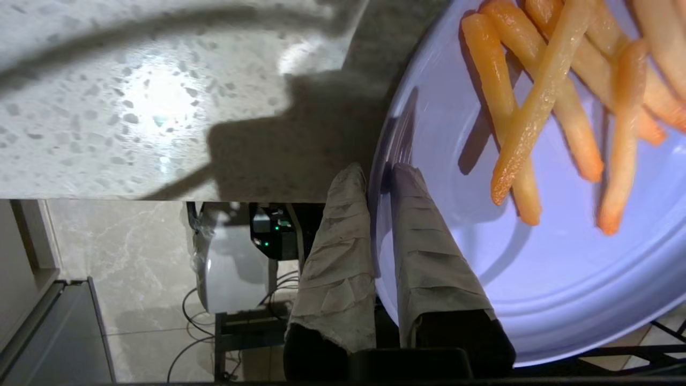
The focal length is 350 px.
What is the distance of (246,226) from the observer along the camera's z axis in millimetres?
801

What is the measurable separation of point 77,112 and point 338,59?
0.08 metres

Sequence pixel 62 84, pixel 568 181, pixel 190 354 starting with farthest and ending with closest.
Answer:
pixel 190 354, pixel 568 181, pixel 62 84

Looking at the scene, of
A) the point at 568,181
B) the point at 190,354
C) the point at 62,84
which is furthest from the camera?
the point at 190,354

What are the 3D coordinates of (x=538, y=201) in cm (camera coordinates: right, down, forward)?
(8.2, 0.2, 14.4)

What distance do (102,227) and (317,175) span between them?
3.551ft

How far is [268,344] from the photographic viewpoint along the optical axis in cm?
114.8

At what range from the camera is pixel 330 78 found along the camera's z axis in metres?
0.12

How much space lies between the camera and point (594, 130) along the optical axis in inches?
5.56

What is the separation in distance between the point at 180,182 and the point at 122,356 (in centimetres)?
143.8

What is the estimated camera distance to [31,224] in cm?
90.9

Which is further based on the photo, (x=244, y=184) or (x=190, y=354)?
(x=190, y=354)

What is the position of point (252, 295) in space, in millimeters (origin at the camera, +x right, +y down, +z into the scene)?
(-233, 253, 901)

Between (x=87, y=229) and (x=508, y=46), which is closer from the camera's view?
(x=508, y=46)

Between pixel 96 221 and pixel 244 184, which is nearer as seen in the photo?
pixel 244 184

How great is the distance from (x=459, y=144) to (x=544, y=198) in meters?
0.05

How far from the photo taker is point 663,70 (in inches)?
5.15

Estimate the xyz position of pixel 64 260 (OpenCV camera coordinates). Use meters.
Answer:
(-0.809, 0.181, 1.002)

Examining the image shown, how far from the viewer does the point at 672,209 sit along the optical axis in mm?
171

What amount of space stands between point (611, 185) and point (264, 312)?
45.23 inches

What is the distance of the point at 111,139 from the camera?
106 millimetres

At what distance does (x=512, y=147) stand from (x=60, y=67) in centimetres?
14.2

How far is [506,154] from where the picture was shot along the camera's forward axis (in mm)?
126
